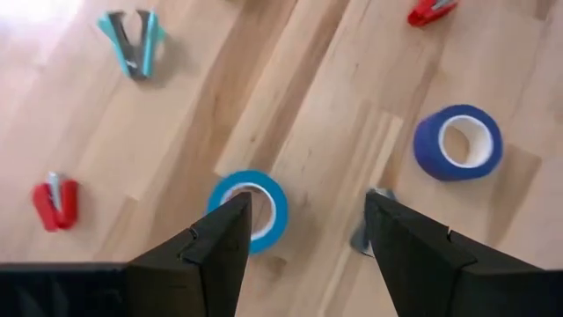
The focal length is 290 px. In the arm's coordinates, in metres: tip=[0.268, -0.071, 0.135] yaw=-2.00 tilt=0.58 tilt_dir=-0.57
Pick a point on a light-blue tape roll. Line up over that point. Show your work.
Light-blue tape roll: pixel (279, 211)
Going straight down, the gripper lands at: (284, 218)
Error right in the image ≈ -0.004 m
Error up in the image ≈ 0.005 m
Image right, in the arm's axes = (cos(yaw), sin(yaw)) = (cos(-2.00), sin(-2.00)) = (-0.416, -0.909)
Image up, in the arm's axes = (-sin(yaw), cos(yaw)) = (0.909, -0.416)
Move = error right * image right + error up * image up = -0.004 * (-0.416, -0.909) + 0.005 * (0.909, -0.416) = (0.006, 0.002) m
Goal = tip + move = (0.268, -0.071) + (0.006, 0.002) = (0.274, -0.069) m
Length of the move = sqrt(0.006^2 + 0.002^2) = 0.006 m
Lined up before moving (within 0.02 m)? 0.006 < 0.02, so yes
